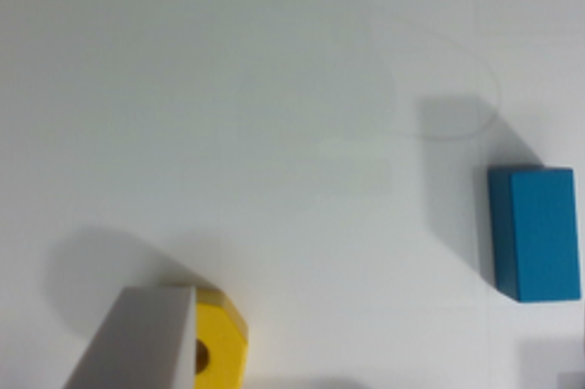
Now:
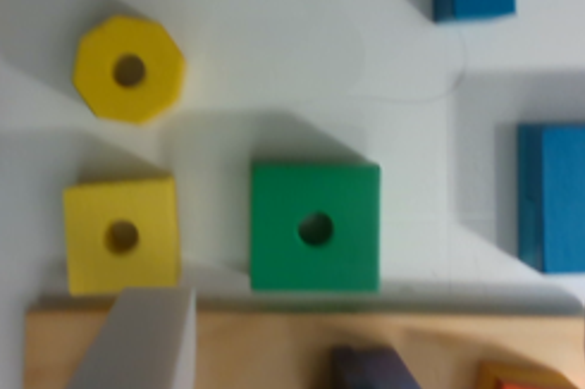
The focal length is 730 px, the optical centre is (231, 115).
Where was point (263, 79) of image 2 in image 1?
[323, 343]
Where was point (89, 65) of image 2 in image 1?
hidden
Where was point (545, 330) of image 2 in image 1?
out of view
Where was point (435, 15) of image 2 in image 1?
[497, 283]
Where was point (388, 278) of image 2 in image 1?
out of view
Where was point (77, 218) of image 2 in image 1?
out of view
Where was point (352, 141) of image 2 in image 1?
out of view
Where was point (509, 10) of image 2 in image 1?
[574, 293]
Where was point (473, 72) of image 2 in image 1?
[537, 336]
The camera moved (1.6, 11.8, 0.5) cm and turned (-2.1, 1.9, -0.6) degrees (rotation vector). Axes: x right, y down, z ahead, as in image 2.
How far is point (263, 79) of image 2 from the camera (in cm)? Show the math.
Same point in image 1: (323, 343)
Lens distortion: small
Without the rotation = (323, 343) rotated by (2.1, -1.9, 0.6) degrees = (295, 314)
Disparity in y = 314 − 79 = 235 px
Pixels from centre = 314 − 115 = 199 px
Depth = (focal length × move down − pixels from centre × move ahead) ÷ disparity = (730 × 11.8 − 199 × 0.5) ÷ 235 = (8614 − 99.5) ÷ 235 = 8514.5 ÷ 235 = 36.2 cm
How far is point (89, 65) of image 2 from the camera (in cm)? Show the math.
Same point in image 1: hidden, so can't triangulate
Depth by eye ≈ 33.4 cm
